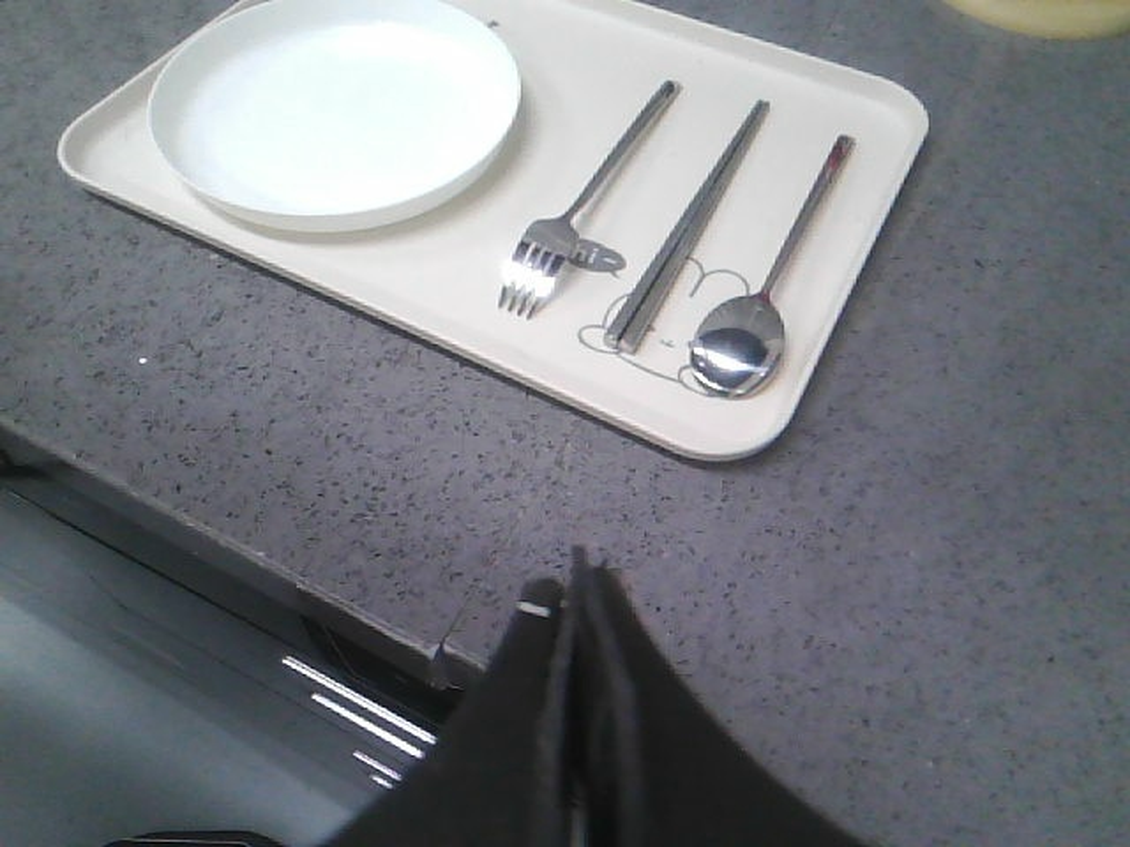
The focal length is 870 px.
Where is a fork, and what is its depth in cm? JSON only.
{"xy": [548, 246], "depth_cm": 39.4}
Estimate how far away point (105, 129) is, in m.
0.45
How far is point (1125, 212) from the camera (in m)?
0.43
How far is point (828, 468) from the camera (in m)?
0.34
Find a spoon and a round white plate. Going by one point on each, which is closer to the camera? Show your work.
Spoon: at (738, 339), depth ≈ 36.7 cm
Round white plate: at (315, 115), depth ≈ 45.6 cm
Compare the depths: 36.7 < 45.6
Answer: spoon
